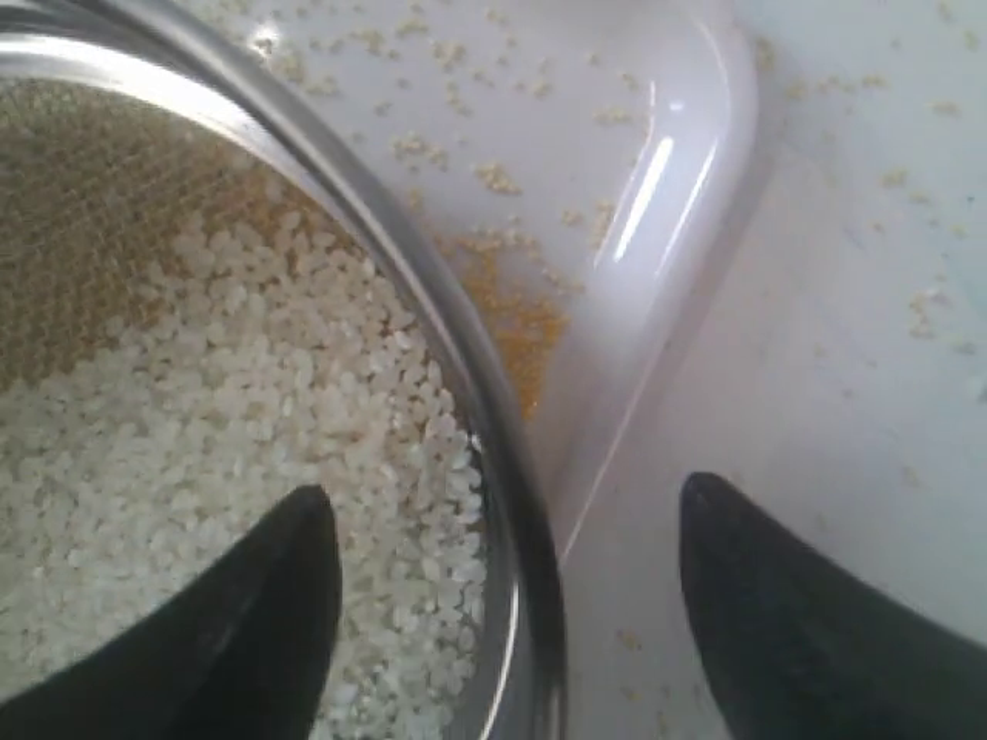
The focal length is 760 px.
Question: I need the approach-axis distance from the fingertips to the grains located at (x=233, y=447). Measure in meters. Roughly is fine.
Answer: 0.03 m

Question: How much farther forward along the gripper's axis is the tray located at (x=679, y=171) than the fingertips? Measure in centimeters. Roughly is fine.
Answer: 5 cm

